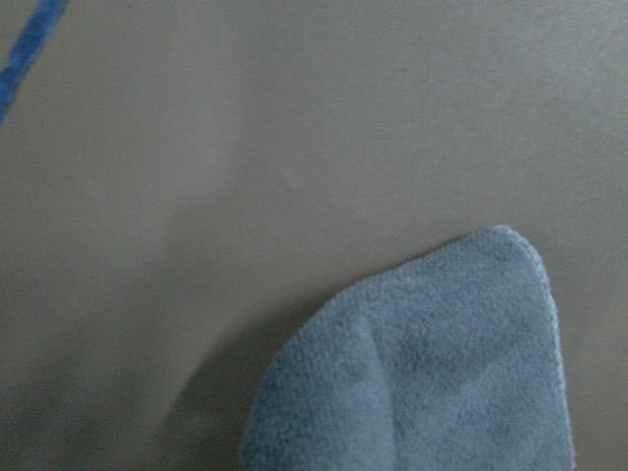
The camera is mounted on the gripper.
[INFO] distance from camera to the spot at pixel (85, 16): 17 centimeters
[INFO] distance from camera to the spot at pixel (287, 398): 15 centimeters
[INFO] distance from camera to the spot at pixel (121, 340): 19 centimeters
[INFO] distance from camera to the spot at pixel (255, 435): 15 centimeters
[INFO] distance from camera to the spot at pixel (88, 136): 17 centimeters
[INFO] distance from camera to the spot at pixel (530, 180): 17 centimeters
